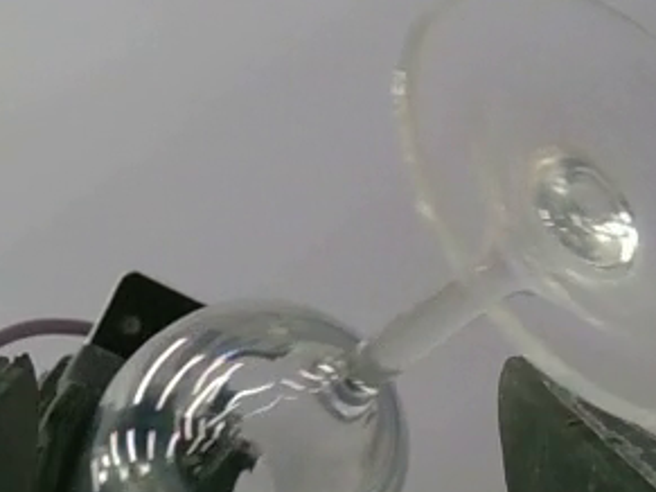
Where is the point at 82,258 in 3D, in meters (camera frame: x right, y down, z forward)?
(-0.184, 0.009, 0.720)

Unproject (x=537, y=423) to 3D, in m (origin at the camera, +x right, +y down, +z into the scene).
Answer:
(0.028, 0.024, 0.131)

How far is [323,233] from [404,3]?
0.652 ft

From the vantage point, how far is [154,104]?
29.31 inches

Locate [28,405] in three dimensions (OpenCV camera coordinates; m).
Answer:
(-0.044, 0.023, 0.141)

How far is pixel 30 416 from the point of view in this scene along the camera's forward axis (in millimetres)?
140

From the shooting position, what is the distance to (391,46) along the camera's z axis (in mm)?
774

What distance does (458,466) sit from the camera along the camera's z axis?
2.388 ft

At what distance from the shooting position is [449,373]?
0.739 metres

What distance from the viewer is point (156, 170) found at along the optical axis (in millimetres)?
737

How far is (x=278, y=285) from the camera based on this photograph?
0.733 m

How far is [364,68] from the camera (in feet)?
2.521

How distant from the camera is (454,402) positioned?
0.735 meters
